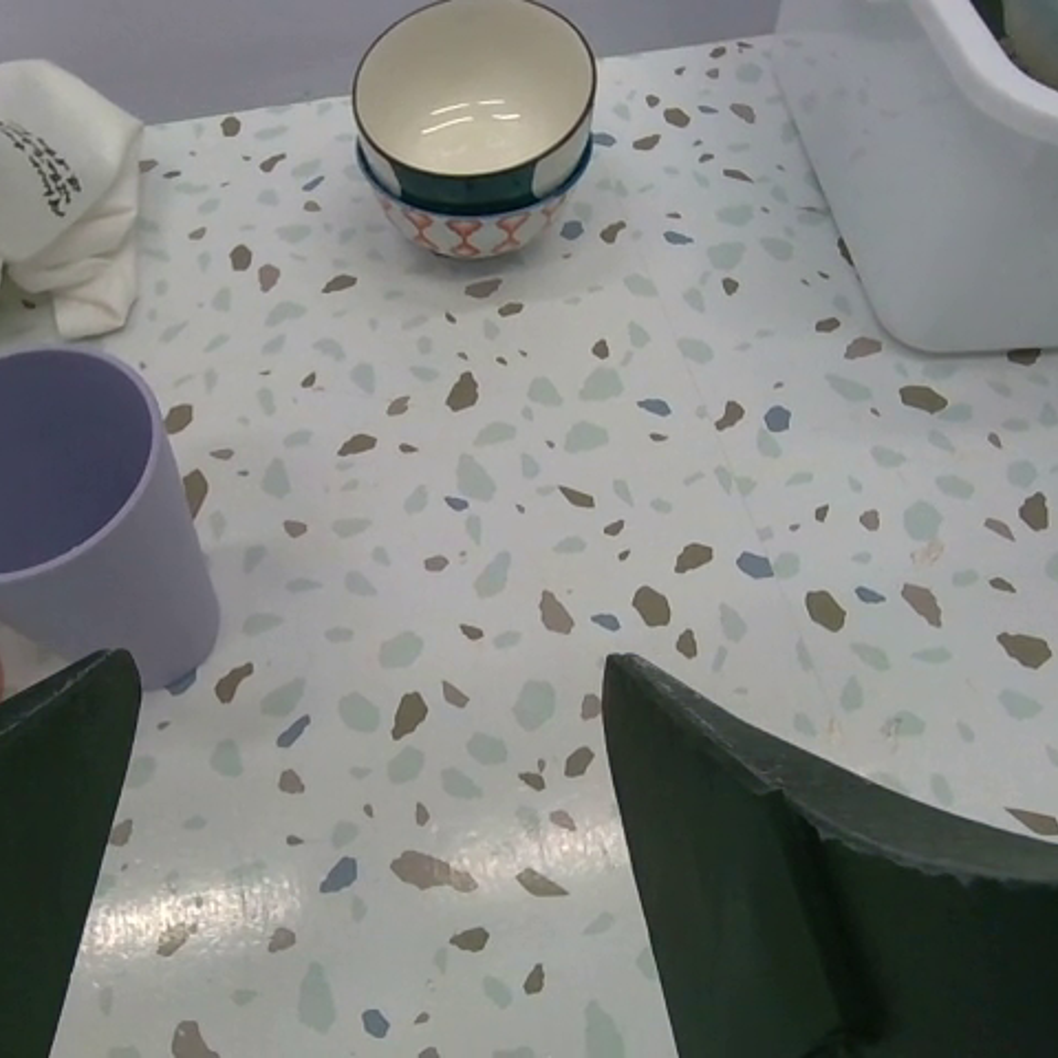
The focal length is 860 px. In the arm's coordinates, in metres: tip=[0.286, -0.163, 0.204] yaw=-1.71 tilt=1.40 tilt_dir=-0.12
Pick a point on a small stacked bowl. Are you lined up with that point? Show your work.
Small stacked bowl: pixel (472, 111)
Spot straight below the gripper: (423, 882)
Offset right in the picture: about 0.031 m
Offset up in the picture: about 0.357 m
Picture right, in the arm's axes = (cos(yaw), sin(yaw)) = (cos(-1.71), sin(-1.71)) = (-0.139, -0.990)
Picture up, in the arm's axes = (-sin(yaw), cos(yaw)) = (0.990, -0.139)
Move = offset right * picture right + offset up * picture up = 0.031 * (-0.139, -0.990) + 0.357 * (0.990, -0.139) = (0.349, -0.080) m
Target = tip + move = (0.286, -0.163) + (0.349, -0.080) = (0.635, -0.243) m
Distance to move = sqrt(0.349^2 + (-0.080)^2) = 0.358 m
Lined up (within 0.02 m)? 0.358 >= 0.02, so no
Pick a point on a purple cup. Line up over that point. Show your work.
Purple cup: pixel (49, 508)
Spot straight below the gripper: (423, 882)
Offset right in the picture: about -0.137 m
Offset up in the picture: about 0.122 m
Picture right, in the arm's axes = (cos(yaw), sin(yaw)) = (cos(-1.71), sin(-1.71)) = (-0.139, -0.990)
Picture up, in the arm's axes = (-sin(yaw), cos(yaw)) = (0.990, -0.139)
Move = offset right * picture right + offset up * picture up = -0.137 * (-0.139, -0.990) + 0.122 * (0.990, -0.139) = (0.140, 0.119) m
Target = tip + move = (0.286, -0.163) + (0.140, 0.119) = (0.426, -0.044) m
Distance to move = sqrt(0.140^2 + 0.119^2) = 0.184 m
Lined up before moving (within 0.02 m)? 0.184 >= 0.02, so no
